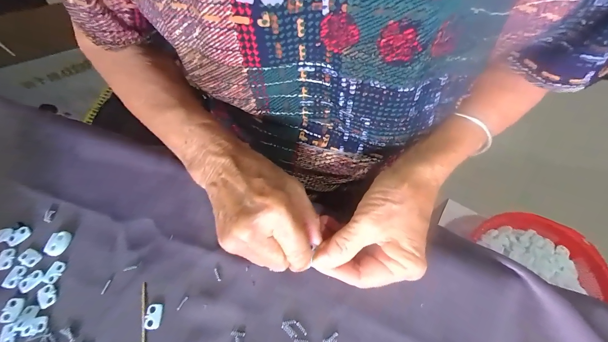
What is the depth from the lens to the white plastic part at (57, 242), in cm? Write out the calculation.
Edges: (66, 231), (49, 256)
Actual span parallel to the image plane ≈ 2.8 cm
Apparent span = √((66 - 49)² + (256 - 231)²) = 30 px
Focal length ≈ 270 px
Depth = focal length × actual span / apparent span = 270 × 2.8 / 30 = 25.2 cm
